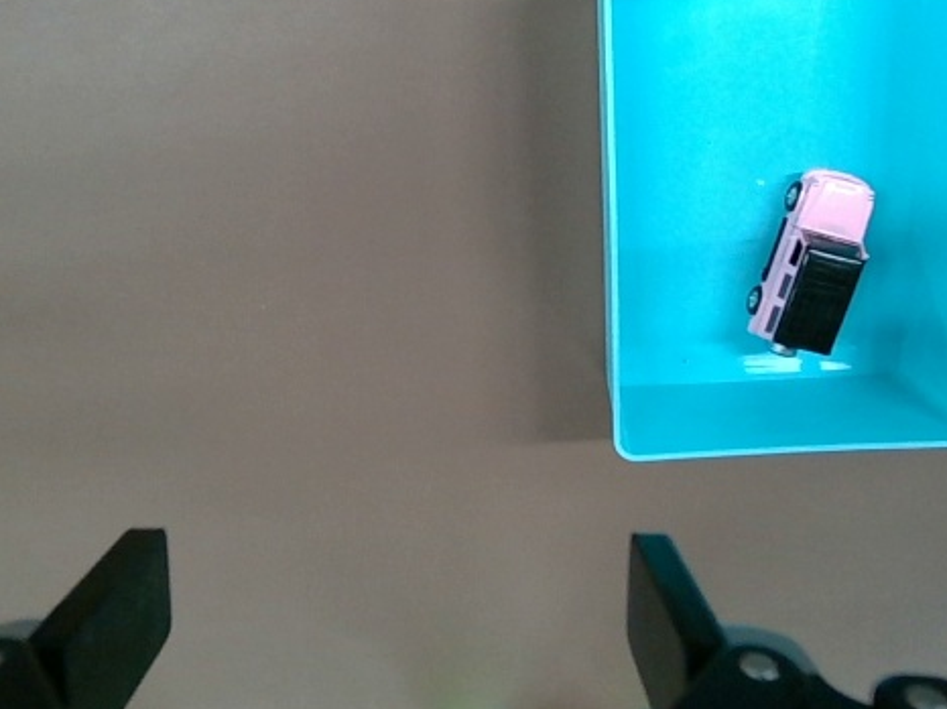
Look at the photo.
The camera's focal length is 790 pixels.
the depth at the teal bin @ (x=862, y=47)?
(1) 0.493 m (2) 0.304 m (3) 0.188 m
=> 1
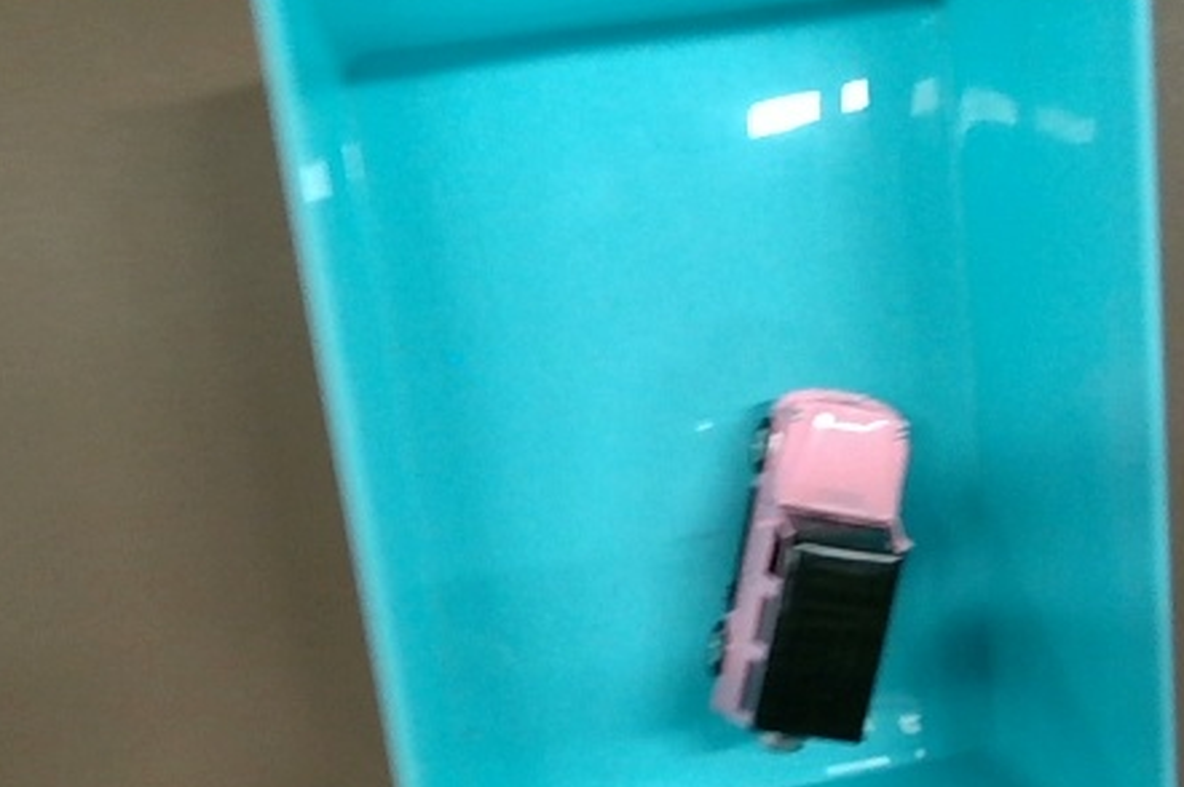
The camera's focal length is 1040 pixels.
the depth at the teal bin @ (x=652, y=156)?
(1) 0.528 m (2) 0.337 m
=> 2
